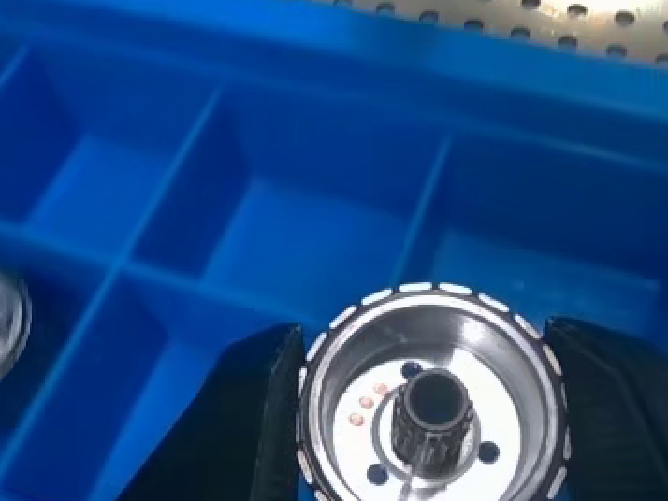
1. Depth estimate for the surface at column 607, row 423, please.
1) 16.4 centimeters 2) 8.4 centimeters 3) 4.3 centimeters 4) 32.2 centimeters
2)
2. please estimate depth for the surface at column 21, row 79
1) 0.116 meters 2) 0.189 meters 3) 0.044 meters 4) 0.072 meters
2)
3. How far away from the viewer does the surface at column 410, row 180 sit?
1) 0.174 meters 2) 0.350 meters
1)
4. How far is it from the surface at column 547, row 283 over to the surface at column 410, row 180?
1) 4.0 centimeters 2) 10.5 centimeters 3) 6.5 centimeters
1)
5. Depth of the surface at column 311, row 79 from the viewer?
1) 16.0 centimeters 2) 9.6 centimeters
1)
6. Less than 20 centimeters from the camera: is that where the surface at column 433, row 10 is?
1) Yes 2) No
2)
